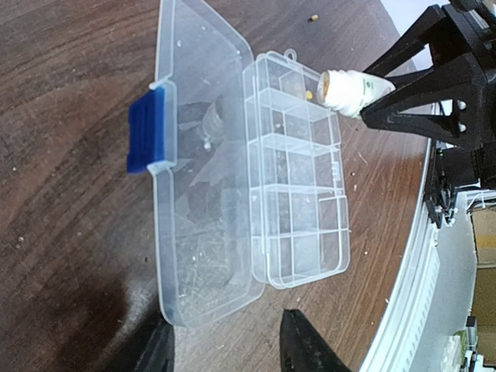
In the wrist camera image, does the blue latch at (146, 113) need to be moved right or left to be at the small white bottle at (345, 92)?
Right

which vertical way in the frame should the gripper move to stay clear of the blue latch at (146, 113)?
Down

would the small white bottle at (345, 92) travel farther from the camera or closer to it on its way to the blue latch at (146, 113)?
Closer

